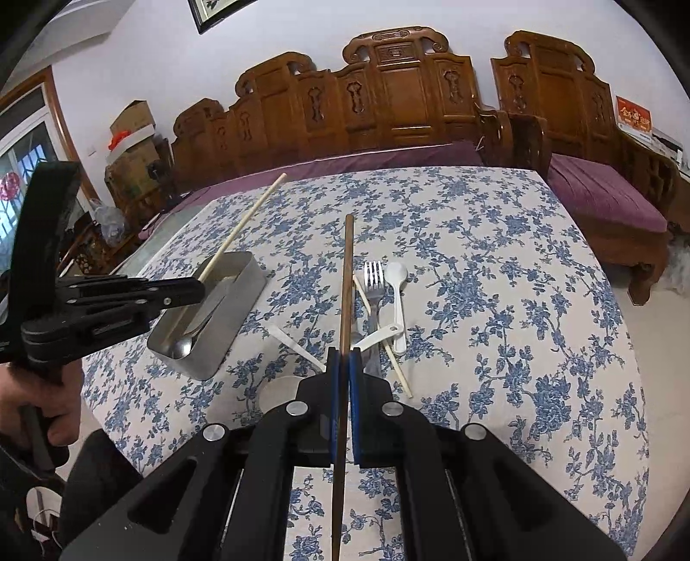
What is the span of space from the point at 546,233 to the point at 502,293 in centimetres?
18.0

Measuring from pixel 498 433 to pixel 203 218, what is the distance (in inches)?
36.20

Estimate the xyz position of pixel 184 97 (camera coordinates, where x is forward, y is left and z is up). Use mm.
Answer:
(1278, 1157, 1411)

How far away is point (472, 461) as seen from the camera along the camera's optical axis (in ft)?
0.173

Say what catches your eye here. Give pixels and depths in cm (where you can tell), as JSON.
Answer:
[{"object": "dark chopstick", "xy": [346, 294]}, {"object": "white plastic spoon", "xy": [398, 294], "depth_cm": 32.1}, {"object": "metal fork", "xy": [373, 281], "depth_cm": 36.4}]

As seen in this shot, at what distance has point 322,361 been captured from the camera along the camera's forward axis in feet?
0.960

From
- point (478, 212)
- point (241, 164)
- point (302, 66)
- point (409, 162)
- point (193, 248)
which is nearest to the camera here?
point (478, 212)

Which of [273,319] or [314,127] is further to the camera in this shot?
[314,127]

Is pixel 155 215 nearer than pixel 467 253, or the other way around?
pixel 467 253

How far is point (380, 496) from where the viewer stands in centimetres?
17.6

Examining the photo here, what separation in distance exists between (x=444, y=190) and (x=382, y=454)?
0.552 m

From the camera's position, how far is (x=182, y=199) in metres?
1.603

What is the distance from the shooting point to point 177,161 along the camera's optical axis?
1.618 metres

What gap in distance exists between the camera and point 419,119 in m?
1.027

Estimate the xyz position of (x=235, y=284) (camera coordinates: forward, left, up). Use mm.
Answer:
(353, 152, 10)

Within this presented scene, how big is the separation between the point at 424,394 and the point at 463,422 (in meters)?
0.048

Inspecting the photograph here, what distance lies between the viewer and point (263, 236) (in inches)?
21.39

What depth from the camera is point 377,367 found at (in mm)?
271
